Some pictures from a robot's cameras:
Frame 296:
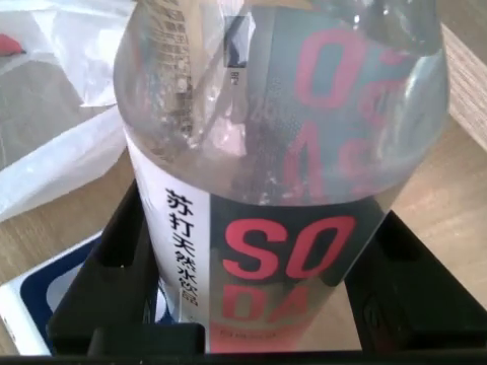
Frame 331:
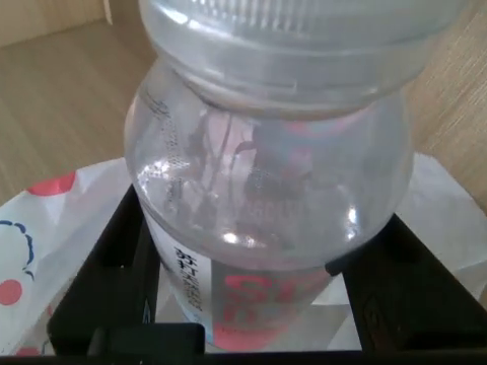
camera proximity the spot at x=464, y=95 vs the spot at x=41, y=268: the spot at x=41, y=268
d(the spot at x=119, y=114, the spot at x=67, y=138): 5.6 cm
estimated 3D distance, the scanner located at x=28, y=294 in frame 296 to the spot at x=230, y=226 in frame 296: 20.3 cm
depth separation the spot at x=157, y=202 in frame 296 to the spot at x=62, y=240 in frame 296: 20.4 cm
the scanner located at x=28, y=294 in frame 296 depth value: 19.9 cm
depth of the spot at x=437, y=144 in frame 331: 32.1 cm
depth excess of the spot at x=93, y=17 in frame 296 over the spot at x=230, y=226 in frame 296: 26.1 cm
